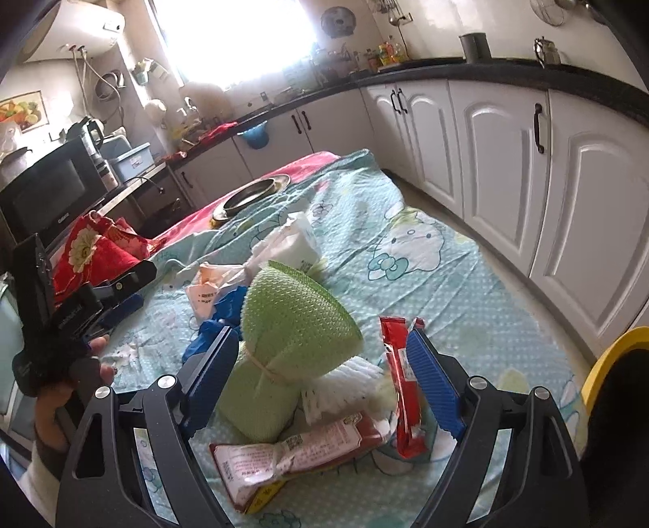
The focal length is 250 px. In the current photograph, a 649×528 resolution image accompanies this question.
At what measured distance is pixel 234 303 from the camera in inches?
7.49

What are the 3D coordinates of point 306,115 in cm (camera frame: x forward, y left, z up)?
(129.4, 10.0, 90.3)

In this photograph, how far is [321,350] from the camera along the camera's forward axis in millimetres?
140

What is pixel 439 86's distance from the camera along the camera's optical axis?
2.085 ft

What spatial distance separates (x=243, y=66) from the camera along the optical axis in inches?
56.27

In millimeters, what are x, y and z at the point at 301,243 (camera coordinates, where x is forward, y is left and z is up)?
(226, 20, 21)

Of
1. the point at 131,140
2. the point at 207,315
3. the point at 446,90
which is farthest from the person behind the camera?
the point at 131,140

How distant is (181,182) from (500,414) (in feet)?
5.576

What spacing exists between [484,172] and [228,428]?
919mm

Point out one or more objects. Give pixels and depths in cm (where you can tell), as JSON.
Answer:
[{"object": "yellow-rimmed bin", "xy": [609, 366]}, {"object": "red wrapper", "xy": [400, 382], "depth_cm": 14.2}, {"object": "pink packet", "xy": [300, 451], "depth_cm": 12.3}]

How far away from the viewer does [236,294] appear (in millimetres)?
194

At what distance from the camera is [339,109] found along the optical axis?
1306 millimetres

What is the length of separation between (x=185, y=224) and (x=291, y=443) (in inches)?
26.63

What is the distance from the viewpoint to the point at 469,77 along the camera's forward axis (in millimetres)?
471

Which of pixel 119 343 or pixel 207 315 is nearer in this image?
pixel 207 315

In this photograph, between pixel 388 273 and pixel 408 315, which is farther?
pixel 388 273

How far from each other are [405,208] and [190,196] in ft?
4.985

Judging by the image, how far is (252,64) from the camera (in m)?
1.436
